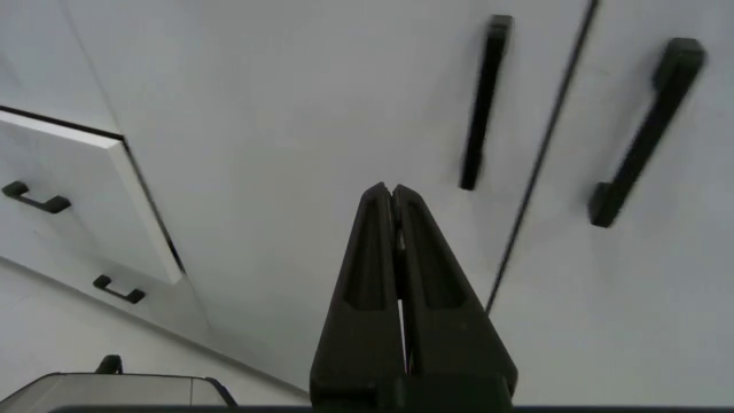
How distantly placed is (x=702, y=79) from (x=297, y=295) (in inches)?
15.64

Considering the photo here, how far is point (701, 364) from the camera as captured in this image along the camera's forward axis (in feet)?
0.927

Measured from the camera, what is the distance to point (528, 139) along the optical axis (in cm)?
23.0

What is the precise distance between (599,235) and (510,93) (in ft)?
0.381

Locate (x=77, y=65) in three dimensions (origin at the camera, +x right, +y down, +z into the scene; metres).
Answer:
(-0.275, -0.138, 0.348)

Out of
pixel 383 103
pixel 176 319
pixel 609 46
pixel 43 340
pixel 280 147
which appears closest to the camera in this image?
pixel 609 46

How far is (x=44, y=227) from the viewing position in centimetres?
58.6

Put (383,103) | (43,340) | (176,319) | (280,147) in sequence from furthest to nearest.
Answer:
(43,340), (176,319), (280,147), (383,103)

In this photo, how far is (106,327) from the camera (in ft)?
2.679

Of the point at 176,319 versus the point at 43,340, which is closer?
the point at 176,319

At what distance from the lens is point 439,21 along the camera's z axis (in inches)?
8.25

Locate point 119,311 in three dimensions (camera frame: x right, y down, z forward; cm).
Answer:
(-56.3, 22.9, 84.3)

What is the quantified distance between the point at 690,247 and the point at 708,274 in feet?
0.085

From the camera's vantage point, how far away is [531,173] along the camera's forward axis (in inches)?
9.53

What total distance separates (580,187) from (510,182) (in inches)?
1.64

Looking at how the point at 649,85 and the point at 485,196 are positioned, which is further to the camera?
the point at 485,196

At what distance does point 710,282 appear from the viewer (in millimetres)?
240

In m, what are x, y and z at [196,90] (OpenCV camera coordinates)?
(-0.142, -0.101, 0.309)

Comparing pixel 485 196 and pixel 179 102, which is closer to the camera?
pixel 485 196

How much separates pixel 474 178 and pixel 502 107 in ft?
0.151

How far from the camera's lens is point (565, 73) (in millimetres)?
202

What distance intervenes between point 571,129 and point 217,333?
1.943 feet

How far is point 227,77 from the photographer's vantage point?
0.289 meters
